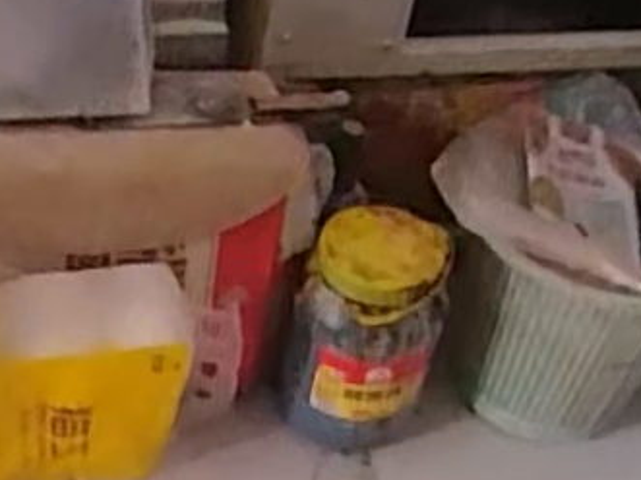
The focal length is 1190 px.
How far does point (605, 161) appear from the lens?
1.379 metres

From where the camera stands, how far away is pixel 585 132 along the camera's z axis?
137.8 cm

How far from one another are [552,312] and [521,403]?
20.2cm

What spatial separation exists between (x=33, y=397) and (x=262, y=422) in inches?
12.43

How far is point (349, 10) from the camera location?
1303 mm

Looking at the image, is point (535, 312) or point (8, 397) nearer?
point (8, 397)

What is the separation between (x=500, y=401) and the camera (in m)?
1.468

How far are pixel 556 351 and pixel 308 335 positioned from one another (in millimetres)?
282

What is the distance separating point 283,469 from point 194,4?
536 millimetres

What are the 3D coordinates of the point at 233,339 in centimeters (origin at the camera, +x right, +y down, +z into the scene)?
(-9.0, 10.3, 122.7)

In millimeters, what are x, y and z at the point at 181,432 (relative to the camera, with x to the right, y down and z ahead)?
(-163, 226, 1380)

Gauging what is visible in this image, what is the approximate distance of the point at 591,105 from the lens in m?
1.378

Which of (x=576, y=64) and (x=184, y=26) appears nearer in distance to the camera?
(x=184, y=26)

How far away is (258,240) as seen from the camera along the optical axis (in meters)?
1.251

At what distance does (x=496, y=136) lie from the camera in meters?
1.382

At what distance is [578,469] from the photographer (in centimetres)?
147.3

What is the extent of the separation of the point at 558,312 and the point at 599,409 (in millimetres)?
221

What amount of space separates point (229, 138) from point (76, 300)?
0.755 feet

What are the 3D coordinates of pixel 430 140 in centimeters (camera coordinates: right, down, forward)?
(13.1, -12.0, 145.7)

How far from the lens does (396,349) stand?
1.298m

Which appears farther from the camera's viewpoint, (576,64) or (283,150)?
(576,64)
